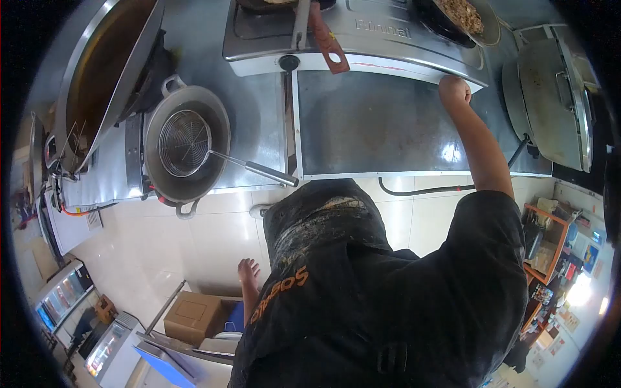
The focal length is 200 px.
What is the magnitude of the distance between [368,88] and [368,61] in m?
0.079

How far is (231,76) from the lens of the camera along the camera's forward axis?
426mm

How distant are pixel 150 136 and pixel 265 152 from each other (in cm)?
34.4

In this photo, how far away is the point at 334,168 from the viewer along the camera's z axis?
1.605 feet

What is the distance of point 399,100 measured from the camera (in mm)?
448

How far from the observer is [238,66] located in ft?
1.138

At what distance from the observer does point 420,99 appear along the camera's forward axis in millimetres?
444

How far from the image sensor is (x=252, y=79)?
42.0cm

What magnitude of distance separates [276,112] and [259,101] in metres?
0.053

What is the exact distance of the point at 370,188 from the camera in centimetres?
149.3

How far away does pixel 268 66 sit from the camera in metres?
0.359

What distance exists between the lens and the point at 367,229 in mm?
368

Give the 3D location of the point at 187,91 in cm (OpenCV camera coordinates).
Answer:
(-31.3, -25.6, 36.0)

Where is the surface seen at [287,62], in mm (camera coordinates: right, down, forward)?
(-60, -284, 350)

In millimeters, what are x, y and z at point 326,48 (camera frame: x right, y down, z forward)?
(15, -227, 244)
